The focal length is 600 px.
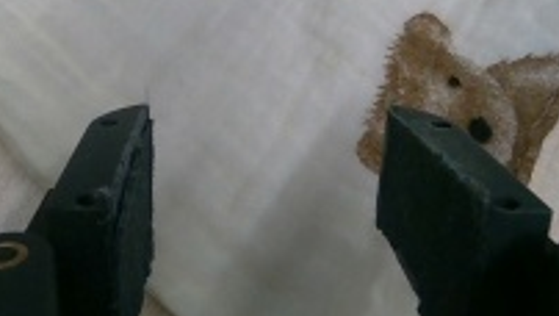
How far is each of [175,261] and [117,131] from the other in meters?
0.04

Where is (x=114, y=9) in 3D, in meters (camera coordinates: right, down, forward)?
(-0.038, -0.034, 0.132)

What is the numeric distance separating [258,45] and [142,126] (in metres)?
0.05

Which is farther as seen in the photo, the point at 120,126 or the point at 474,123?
the point at 474,123

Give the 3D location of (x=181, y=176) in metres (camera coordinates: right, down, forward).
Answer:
(-0.020, 0.004, 0.122)

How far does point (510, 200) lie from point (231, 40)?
78 mm

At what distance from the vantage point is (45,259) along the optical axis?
65 mm

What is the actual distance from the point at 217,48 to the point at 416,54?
4.4cm

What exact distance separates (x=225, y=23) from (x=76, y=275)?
79 millimetres

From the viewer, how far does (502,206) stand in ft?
0.23

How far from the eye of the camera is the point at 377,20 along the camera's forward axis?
0.456 feet

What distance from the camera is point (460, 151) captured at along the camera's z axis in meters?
0.08

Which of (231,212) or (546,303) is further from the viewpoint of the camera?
(231,212)

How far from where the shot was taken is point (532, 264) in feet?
0.23

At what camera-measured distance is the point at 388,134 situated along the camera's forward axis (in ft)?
0.32

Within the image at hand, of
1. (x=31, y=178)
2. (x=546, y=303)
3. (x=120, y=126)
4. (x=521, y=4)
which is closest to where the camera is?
(x=546, y=303)

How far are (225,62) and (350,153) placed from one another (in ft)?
0.11

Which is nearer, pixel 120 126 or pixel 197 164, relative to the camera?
pixel 120 126

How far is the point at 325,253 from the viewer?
121 mm

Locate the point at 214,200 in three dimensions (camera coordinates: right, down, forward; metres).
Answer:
(-0.013, 0.009, 0.122)

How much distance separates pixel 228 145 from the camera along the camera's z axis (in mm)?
126

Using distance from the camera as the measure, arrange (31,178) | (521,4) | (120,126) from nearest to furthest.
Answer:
(120,126) < (31,178) < (521,4)

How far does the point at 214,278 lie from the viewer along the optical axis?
117 mm
